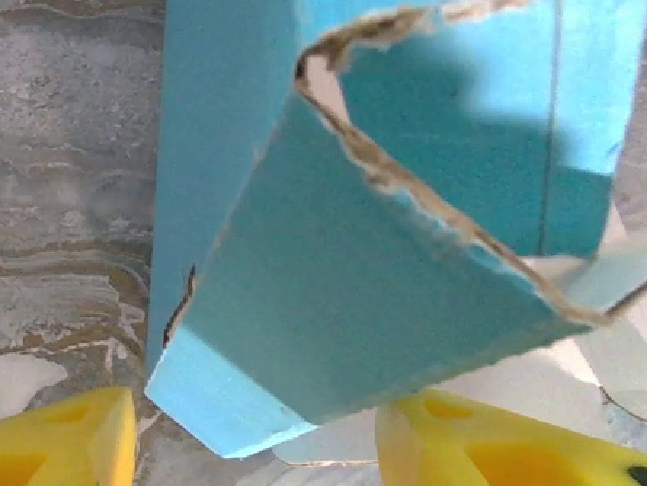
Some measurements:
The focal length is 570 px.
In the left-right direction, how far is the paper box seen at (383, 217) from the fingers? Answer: Right 1.2 cm
